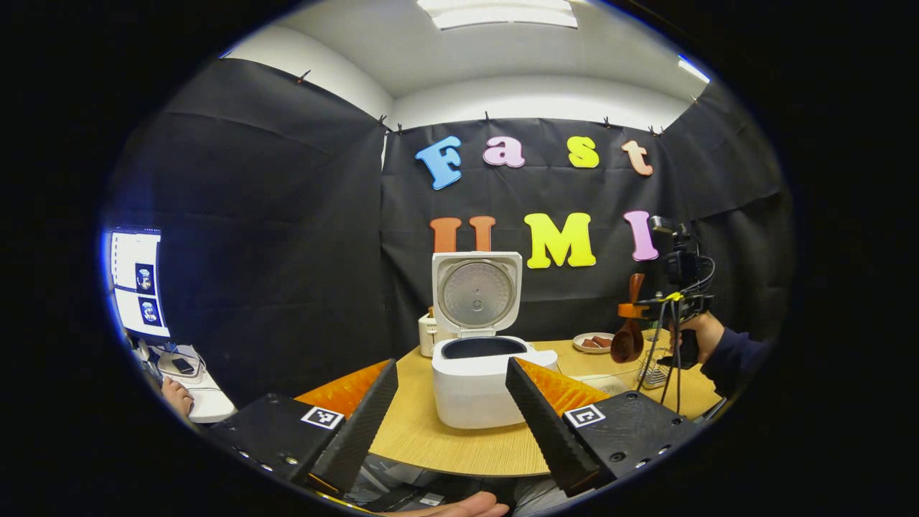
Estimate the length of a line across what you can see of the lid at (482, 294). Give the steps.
Real span ≈ 21.5 cm
Edges: (433, 294), (519, 294)
Span in pixels = 519 − 433 = 86 px
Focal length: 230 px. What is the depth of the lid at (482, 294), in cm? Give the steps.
Depth = focal length × real span / span in pixels = 230 × 21.5 / 86 = 57.5 cm
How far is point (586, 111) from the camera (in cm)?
95.9
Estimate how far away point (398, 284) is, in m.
1.068
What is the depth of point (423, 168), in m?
1.098
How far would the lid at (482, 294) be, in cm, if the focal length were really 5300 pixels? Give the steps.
Depth = focal length × real span / span in pixels = 5300 × 21.5 / 86 = 1325.0 cm
